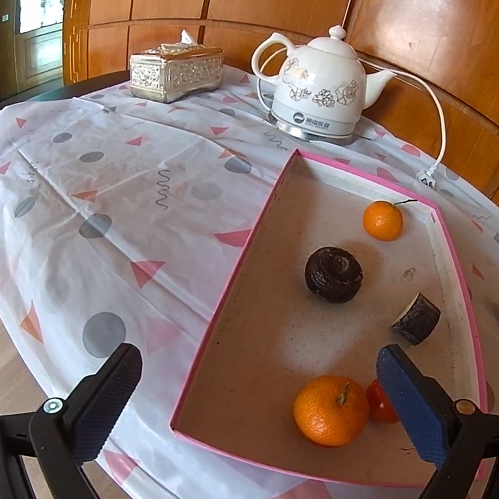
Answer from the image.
The camera sees the small orange at x=330, y=407 at a depth of 4.5 in.
The width across the dark fruit at x=333, y=272 works out to 1.6 in.
The nearer to the camera, of the white kettle and the dark fruit at x=333, y=272, is the dark fruit.
In camera coordinates, the red tomato has a depth of 5.1 in.
